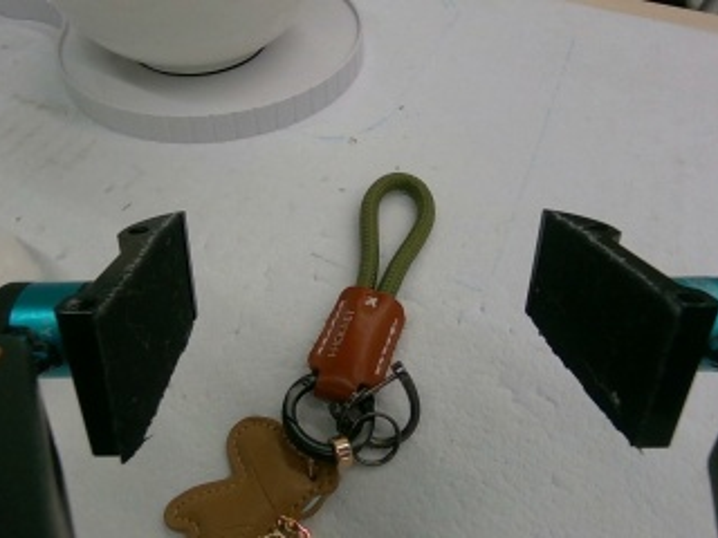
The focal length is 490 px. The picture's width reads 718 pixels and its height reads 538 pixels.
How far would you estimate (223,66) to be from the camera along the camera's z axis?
0.235 metres

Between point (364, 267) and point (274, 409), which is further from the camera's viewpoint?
point (364, 267)

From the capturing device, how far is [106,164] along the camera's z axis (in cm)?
21.4

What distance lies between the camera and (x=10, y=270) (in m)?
0.176

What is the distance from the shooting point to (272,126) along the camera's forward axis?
9.08 inches

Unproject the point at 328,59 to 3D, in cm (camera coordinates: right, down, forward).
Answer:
(-1.6, -10.9, 25.3)

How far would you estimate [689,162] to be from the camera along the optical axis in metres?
0.231

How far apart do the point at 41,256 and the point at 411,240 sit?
14.4cm

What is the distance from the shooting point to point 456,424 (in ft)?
0.493

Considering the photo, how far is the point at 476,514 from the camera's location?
0.135 metres

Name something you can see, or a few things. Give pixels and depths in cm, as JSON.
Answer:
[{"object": "keychain", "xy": [353, 370], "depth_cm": 14.5}]

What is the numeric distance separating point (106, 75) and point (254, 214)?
11.7 centimetres

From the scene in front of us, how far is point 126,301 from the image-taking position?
0.077 m

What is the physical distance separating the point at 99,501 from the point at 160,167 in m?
0.140

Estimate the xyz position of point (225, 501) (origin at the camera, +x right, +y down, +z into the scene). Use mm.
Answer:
(-36, 63, 130)

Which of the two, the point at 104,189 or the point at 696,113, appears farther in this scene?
the point at 696,113

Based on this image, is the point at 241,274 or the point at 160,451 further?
the point at 241,274

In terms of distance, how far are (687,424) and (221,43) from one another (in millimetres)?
225
